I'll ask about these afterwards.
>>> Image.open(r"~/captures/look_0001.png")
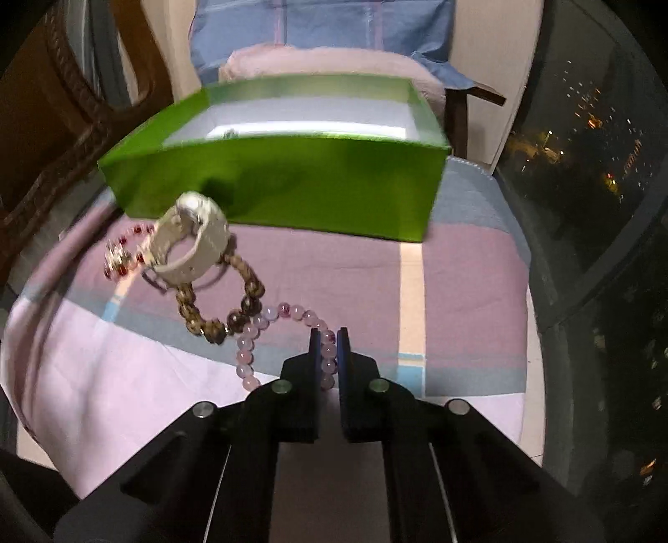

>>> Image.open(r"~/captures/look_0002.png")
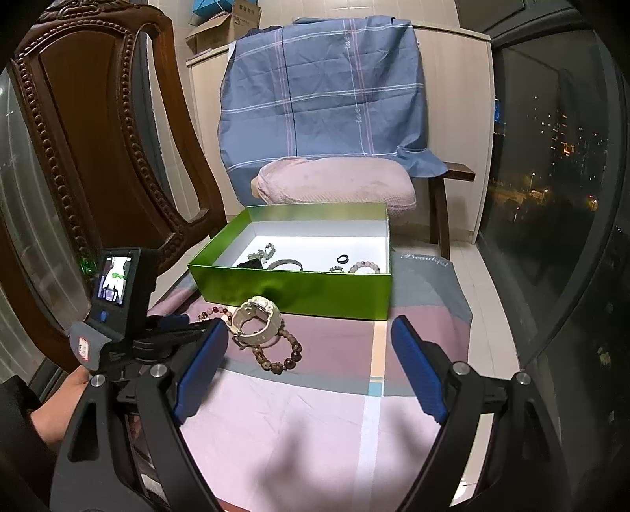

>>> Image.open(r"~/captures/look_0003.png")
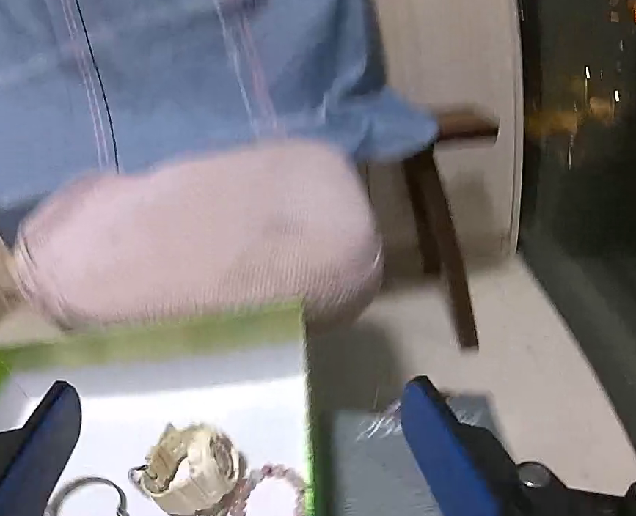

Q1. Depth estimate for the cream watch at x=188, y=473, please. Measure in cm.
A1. That's 24 centimeters.

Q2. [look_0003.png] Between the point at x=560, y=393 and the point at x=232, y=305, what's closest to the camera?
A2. It's the point at x=232, y=305.

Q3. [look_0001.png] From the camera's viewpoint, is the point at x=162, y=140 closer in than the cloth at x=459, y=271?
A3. No

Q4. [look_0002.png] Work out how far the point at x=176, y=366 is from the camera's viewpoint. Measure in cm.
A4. Roughly 7 centimeters.

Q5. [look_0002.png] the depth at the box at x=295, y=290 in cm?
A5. Close to 29 centimeters.

